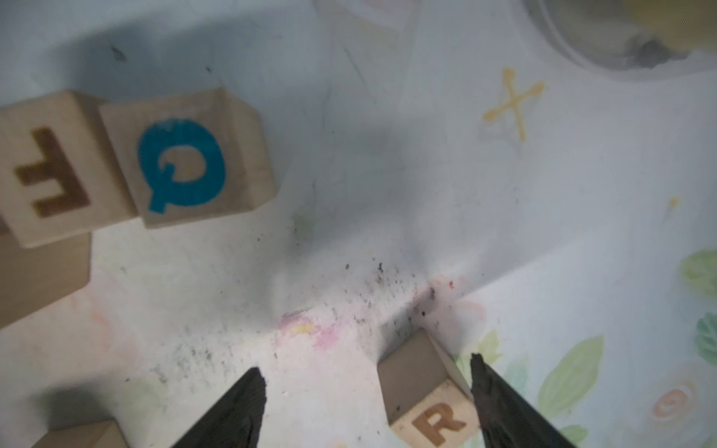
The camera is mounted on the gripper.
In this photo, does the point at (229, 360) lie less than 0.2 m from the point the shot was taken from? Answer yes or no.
Yes.
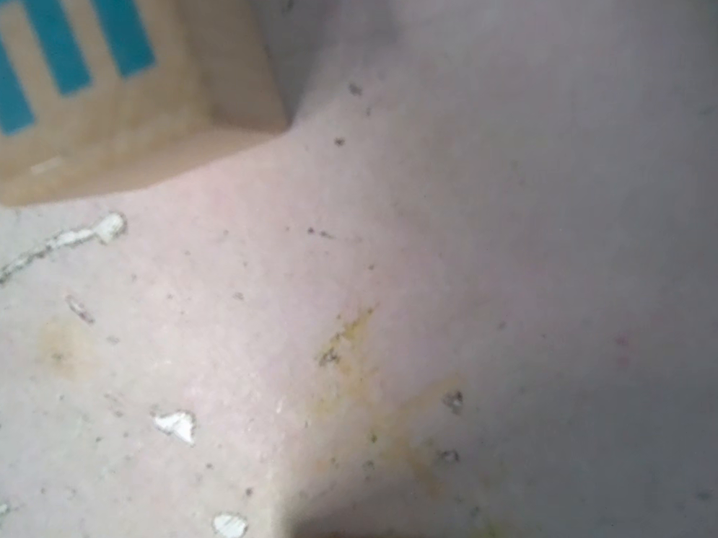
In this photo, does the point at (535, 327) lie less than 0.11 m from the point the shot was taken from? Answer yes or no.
Yes.
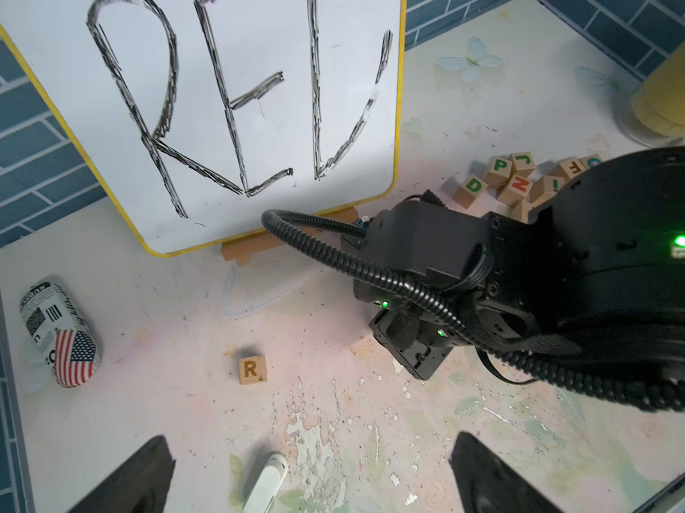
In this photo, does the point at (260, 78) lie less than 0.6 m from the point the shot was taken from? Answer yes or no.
Yes.
